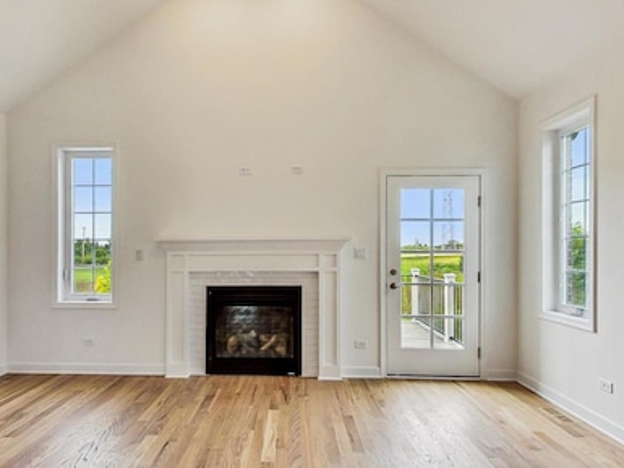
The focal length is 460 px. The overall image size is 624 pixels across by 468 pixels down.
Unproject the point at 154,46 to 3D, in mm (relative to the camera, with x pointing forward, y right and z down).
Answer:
(4621, -1620, -1918)

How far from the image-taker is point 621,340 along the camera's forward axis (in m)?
3.28

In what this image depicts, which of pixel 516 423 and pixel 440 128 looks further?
pixel 440 128

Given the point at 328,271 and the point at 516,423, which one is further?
the point at 328,271

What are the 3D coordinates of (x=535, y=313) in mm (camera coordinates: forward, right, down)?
(4386, 2029, 735)

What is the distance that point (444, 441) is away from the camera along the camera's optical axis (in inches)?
123

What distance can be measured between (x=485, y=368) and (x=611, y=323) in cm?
151

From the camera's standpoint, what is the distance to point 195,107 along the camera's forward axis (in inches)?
182

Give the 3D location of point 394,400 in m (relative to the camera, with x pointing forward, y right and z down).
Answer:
(3.93, 0.69, 1.42)

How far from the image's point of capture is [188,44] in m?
4.64

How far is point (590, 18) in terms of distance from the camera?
10.8 feet

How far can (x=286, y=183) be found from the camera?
4.66 meters

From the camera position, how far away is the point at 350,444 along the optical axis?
2.99 meters

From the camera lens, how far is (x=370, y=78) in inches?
186

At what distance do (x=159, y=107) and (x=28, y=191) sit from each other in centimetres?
161

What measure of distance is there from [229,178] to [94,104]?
159 centimetres

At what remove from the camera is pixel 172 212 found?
4.58 meters

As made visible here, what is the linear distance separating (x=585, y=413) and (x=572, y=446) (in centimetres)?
58

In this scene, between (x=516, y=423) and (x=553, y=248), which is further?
(x=553, y=248)

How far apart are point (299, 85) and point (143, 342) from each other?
10.0 ft

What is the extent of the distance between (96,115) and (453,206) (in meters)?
3.74
